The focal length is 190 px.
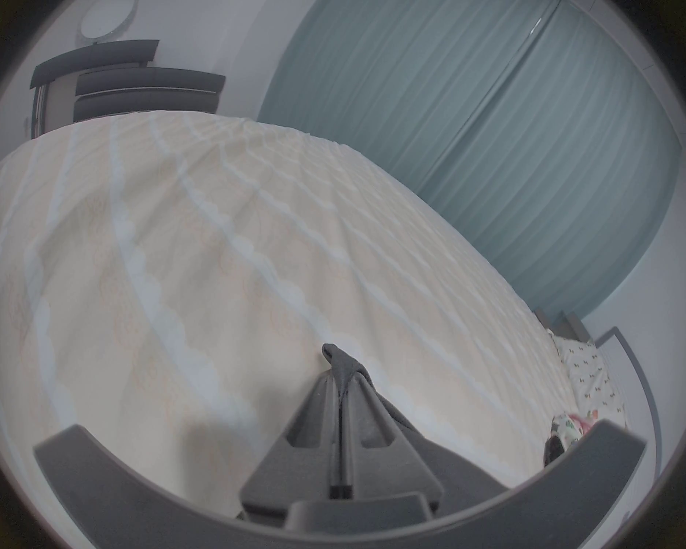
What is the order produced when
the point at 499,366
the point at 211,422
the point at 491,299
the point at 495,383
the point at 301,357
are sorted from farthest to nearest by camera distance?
the point at 491,299
the point at 499,366
the point at 495,383
the point at 301,357
the point at 211,422

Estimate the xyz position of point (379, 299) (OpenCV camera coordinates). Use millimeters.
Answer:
(35, 24, 181)

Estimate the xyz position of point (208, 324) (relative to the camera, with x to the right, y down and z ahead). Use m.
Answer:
(-0.075, 0.028, 0.091)

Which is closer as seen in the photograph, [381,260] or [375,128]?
[381,260]

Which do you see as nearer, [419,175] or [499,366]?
[499,366]

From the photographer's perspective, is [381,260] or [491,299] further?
[491,299]

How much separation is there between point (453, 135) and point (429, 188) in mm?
379

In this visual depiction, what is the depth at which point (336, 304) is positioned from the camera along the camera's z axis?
150 millimetres

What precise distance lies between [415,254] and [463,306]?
11.8 cm

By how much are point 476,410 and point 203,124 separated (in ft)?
2.007

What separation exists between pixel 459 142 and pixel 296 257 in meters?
1.328

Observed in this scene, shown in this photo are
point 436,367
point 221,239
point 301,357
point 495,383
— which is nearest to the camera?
point 301,357

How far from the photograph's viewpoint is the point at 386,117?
1.047m

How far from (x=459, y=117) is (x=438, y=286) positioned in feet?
4.128

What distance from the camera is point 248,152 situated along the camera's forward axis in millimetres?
263

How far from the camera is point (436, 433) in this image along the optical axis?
4.35 inches

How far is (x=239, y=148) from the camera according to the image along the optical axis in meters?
0.257

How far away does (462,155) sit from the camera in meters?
0.938

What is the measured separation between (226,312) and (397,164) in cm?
137.4

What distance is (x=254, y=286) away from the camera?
12.2 centimetres

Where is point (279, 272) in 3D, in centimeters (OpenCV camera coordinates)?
(-4.8, -0.1, 14.2)

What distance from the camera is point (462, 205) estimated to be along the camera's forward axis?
1.062m

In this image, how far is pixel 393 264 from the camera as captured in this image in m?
0.243
